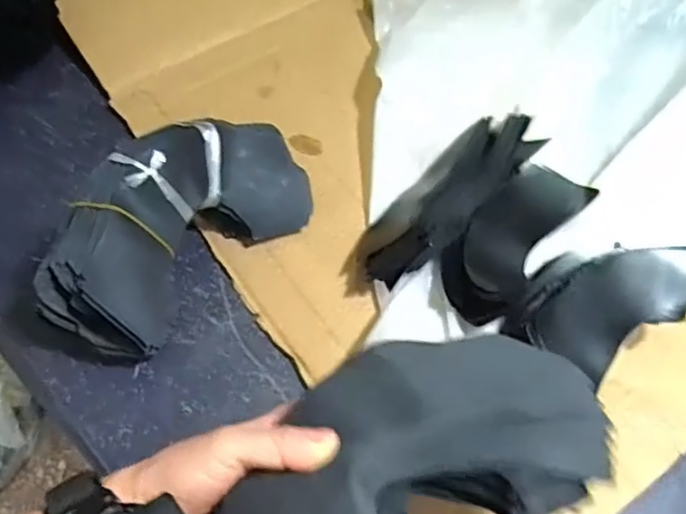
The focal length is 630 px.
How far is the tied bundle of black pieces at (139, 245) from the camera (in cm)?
46.8
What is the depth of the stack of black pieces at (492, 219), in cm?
50.5
